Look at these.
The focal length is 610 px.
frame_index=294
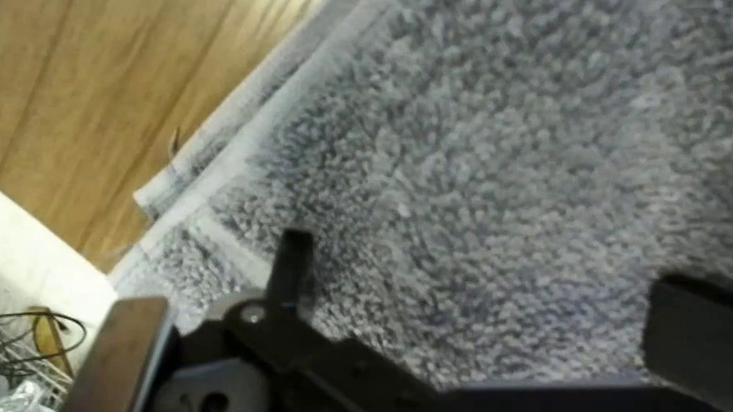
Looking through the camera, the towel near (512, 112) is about 13.4 centimetres away.
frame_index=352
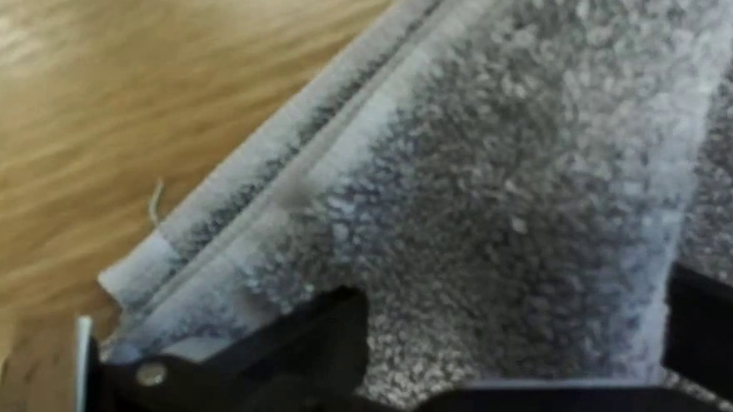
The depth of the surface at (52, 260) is 13.3 centimetres.
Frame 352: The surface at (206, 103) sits 13.0 centimetres from the camera.
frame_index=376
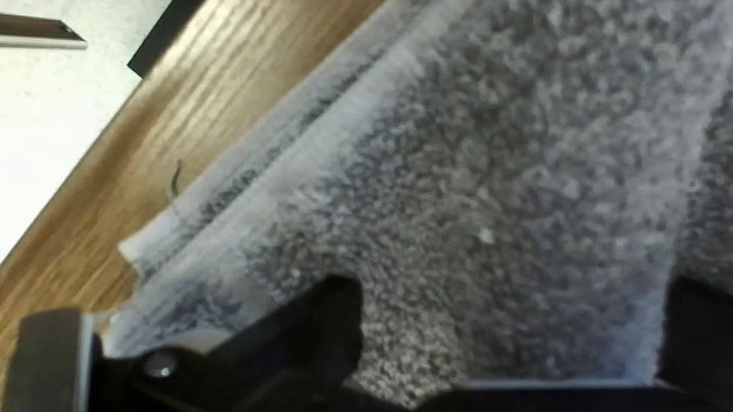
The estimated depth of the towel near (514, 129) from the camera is 12.3 centimetres.
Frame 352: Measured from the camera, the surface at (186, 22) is 12.7 centimetres away.
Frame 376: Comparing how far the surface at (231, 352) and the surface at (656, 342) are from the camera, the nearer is the surface at (231, 352).
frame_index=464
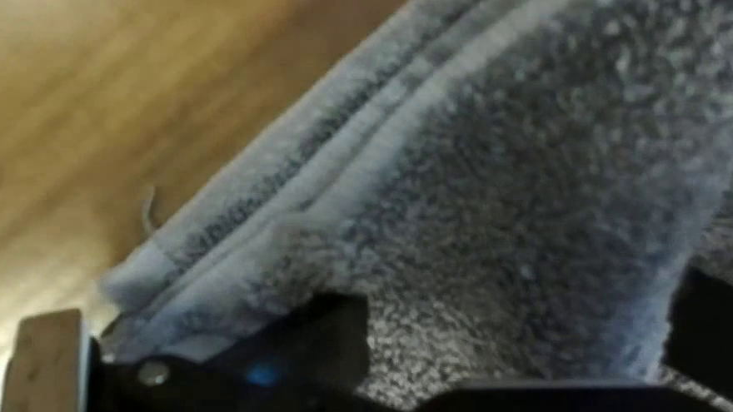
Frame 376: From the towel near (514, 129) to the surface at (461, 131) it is 1.1 centimetres.
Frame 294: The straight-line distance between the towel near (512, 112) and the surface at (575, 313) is 5.2 centimetres.
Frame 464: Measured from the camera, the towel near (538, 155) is 12.6 centimetres away.
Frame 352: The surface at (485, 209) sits 12.8 centimetres from the camera.
